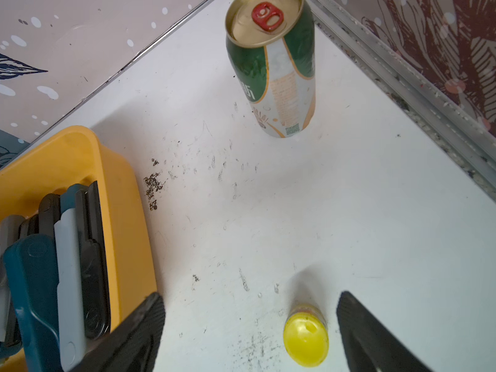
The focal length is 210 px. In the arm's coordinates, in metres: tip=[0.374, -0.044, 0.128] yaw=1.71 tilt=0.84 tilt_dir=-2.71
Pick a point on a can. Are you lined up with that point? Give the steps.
Can: pixel (269, 27)
Going straight down, the gripper lands at: (289, 281)
Error right in the picture ≈ 0.013 m, after correcting for the viewing angle (in raw pixels, the point is left of the landing spot)
Error up in the picture ≈ 0.150 m
Picture right, in the arm's axes = (cos(yaw), sin(yaw)) = (cos(1.71), sin(1.71)) = (-0.139, 0.990)
Picture up, in the arm's axes = (-sin(yaw), cos(yaw)) = (-0.990, -0.139)
Move = error right × picture right + error up × picture up = 0.013 × (-0.139, 0.990) + 0.150 × (-0.990, -0.139) = (-0.150, -0.008) m
Goal = tip + move = (0.374, -0.044) + (-0.150, -0.008) = (0.224, -0.052) m
Length of the move = √((-0.150)² + (-0.008)²) = 0.150 m
Lined up (within 0.02 m)? 0.150 ≥ 0.02, so no
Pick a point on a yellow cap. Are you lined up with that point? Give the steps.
Yellow cap: pixel (304, 332)
Going straight down, the gripper lands at: (289, 281)
Error right in the picture ≈ 0.015 m
Error up in the picture ≈ -0.029 m
Picture right, in the arm's axes = (cos(yaw), sin(yaw)) = (cos(1.71), sin(1.71)) = (-0.139, 0.990)
Picture up, in the arm's axes = (-sin(yaw), cos(yaw)) = (-0.990, -0.139)
Move = error right × picture right + error up × picture up = 0.015 × (-0.139, 0.990) + (-0.029) × (-0.990, -0.139) = (0.027, 0.019) m
Goal = tip + move = (0.374, -0.044) + (0.027, 0.019) = (0.401, -0.025) m
Length of the move = √(0.027² + 0.019²) = 0.033 m
Lined up (within 0.02 m)? 0.033 ≥ 0.02, so no
